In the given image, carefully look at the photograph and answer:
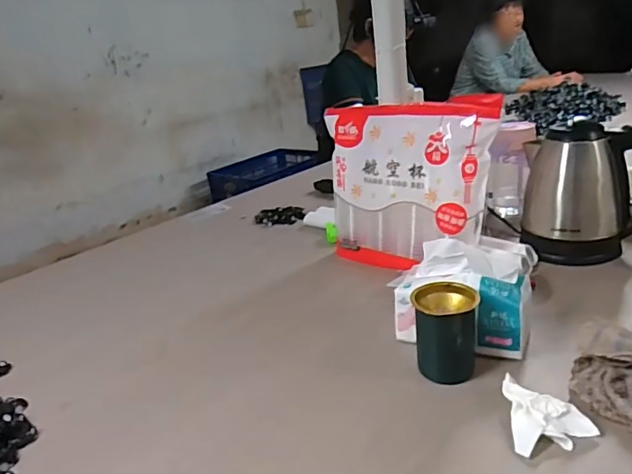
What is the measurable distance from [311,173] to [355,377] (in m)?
0.880

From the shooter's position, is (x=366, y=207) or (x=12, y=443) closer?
(x=12, y=443)

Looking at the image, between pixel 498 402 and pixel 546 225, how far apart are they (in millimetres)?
411

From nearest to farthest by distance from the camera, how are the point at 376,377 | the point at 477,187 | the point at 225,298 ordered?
the point at 376,377 < the point at 477,187 < the point at 225,298

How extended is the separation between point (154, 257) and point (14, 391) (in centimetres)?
48.0

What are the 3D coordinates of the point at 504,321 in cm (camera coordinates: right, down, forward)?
(22.5, 10.1, 62.3)

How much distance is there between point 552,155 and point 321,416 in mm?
568

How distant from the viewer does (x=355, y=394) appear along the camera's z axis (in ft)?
2.070

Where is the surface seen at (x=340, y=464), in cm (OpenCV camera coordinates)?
(2.6, 23.6, 54.0)

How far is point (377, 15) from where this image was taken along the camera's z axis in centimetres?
85.6

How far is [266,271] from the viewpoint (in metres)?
0.994

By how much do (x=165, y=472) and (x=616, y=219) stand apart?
30.03 inches

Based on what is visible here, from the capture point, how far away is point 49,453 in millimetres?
592

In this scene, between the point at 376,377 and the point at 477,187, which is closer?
the point at 376,377

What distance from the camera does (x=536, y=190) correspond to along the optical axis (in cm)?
88.1

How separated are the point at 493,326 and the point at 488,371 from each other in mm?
54

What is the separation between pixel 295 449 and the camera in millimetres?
562

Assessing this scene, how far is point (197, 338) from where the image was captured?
0.778m

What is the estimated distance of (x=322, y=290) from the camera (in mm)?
876

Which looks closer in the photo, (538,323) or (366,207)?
(538,323)

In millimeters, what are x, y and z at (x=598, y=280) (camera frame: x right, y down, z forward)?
(437, 68, 808)

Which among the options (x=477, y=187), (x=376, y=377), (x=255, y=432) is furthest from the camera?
(x=477, y=187)

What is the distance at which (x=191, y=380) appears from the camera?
68.0cm
